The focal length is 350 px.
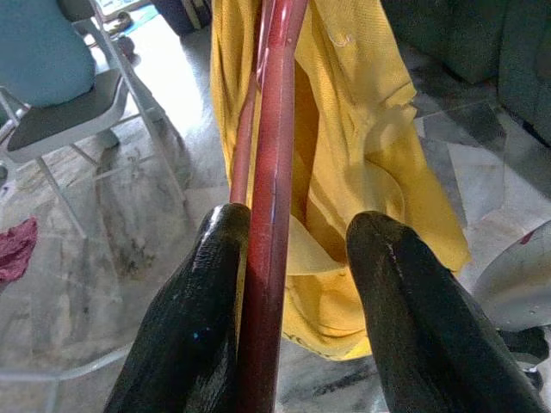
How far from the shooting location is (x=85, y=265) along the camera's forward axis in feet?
3.87

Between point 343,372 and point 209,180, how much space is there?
0.78 m

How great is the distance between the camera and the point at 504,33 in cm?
101.7

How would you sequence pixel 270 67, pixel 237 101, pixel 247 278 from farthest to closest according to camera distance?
1. pixel 237 101
2. pixel 270 67
3. pixel 247 278

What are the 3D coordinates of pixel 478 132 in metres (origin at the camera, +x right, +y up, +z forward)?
(0.644, 0.230, 1.121)

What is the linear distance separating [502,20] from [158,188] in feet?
4.04

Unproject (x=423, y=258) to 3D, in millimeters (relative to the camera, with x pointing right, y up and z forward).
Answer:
(29, -11, 69)

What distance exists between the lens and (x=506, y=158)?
40.63 inches

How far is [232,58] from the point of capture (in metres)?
0.17

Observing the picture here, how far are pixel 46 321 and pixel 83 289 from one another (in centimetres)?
13.7

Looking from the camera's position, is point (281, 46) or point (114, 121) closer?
point (281, 46)

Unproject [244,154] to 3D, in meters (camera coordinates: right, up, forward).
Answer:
(-0.016, 0.024, 0.168)

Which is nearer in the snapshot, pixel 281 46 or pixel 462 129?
pixel 281 46

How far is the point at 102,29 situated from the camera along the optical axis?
1.08 m

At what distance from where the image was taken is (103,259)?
117.3cm

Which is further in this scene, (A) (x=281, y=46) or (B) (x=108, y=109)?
(B) (x=108, y=109)

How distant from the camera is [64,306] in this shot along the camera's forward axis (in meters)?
1.10

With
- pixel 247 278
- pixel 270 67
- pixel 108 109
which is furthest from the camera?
pixel 108 109

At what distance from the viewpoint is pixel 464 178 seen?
103.6 cm

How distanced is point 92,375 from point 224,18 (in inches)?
41.80

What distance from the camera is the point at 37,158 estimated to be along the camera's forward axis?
3.741ft

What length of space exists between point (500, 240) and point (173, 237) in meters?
0.95

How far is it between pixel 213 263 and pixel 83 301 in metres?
1.22
